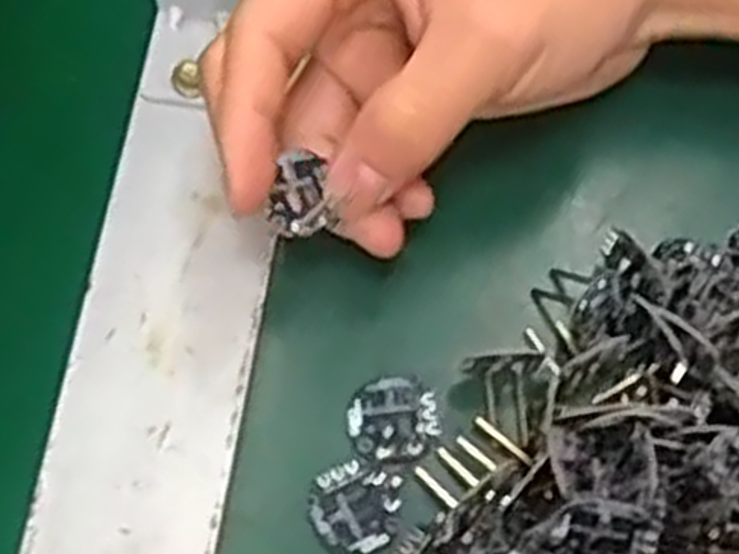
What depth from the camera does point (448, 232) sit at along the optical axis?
329 mm

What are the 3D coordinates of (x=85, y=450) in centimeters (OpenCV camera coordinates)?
(-7.5, 4.5, 30.7)

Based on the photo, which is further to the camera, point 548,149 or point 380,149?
point 548,149

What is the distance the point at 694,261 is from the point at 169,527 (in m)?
0.154

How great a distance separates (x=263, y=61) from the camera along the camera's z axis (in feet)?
0.943

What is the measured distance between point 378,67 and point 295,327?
0.074 meters

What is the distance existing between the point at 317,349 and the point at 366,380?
1.6cm

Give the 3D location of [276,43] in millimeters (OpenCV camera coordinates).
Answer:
(-22, -56, 288)

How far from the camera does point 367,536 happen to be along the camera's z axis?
0.300 m

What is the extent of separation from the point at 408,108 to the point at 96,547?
13.5 cm

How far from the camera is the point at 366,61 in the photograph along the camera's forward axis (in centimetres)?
32.4

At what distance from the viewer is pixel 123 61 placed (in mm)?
363

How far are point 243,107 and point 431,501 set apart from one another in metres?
0.110

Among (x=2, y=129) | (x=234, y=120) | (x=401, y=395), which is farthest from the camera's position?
(x=2, y=129)

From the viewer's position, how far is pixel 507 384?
12.40 inches

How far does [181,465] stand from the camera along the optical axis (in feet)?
1.005

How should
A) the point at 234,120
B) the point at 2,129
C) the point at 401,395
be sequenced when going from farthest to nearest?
the point at 2,129
the point at 401,395
the point at 234,120

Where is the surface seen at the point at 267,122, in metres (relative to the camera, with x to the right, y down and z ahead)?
(-0.025, -0.038, 0.291)

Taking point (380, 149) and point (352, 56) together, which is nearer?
point (380, 149)

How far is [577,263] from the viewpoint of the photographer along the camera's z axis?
1.106 feet

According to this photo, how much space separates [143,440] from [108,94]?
0.115 metres

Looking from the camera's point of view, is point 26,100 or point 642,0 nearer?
point 642,0

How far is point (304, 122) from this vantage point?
1.050 ft
